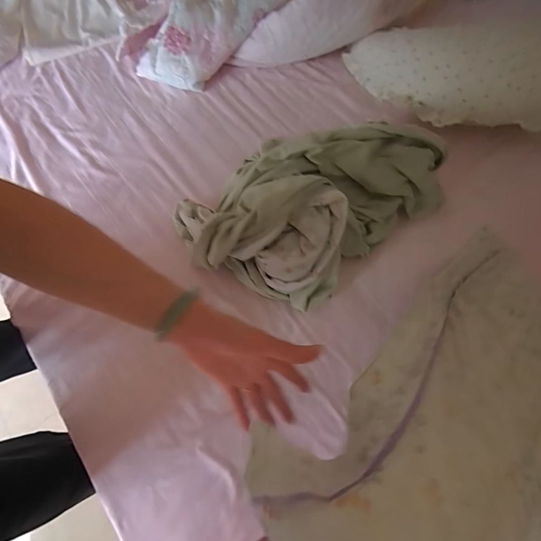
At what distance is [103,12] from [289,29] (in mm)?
515

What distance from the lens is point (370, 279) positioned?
59.2 cm

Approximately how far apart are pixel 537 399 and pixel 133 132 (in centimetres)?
90.1

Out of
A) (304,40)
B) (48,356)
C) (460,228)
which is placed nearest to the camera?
(48,356)

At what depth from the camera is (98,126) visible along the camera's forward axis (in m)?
0.695

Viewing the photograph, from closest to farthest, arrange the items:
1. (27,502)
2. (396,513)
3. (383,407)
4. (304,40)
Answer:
(396,513) → (383,407) → (27,502) → (304,40)

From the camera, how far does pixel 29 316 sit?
58.0 centimetres

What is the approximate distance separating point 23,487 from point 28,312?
0.296 metres

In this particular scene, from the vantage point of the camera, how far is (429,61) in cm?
59.6

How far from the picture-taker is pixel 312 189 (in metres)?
0.477

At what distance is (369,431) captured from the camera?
0.227 m

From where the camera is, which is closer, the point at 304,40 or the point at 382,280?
the point at 382,280

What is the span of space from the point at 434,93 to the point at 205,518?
34.93 inches

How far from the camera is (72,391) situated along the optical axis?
21.45 inches

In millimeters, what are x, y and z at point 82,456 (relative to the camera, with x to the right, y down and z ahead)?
(-334, 331, 526)

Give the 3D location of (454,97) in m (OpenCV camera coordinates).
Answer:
(0.370, -0.348, 0.599)

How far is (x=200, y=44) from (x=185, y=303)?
0.669 metres

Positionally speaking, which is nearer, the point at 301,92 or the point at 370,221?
the point at 370,221

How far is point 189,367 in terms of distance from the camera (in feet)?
1.757

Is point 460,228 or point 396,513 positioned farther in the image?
point 460,228

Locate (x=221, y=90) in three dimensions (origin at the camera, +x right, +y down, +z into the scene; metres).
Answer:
(-0.118, -0.436, 0.716)

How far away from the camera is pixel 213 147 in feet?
2.296

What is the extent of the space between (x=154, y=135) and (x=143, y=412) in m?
0.594
